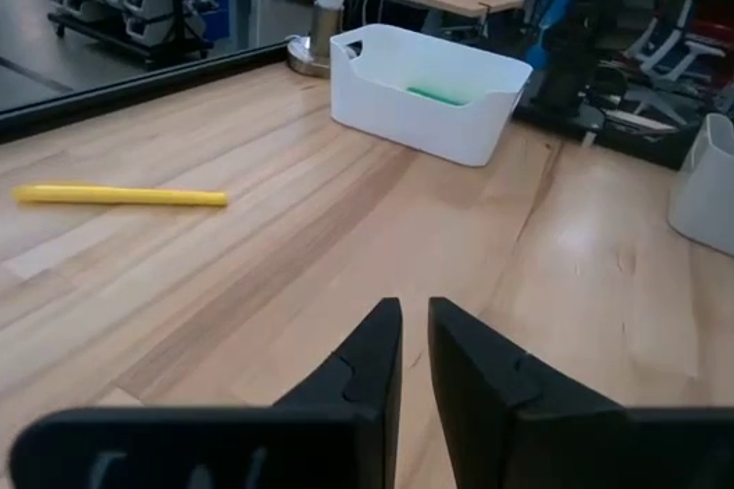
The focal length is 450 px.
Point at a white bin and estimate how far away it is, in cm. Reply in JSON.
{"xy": [408, 60], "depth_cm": 54.4}
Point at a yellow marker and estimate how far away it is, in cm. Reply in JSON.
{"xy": [81, 195], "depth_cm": 30.9}
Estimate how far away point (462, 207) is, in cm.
39.2
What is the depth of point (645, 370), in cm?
27.3
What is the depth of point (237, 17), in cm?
261.3
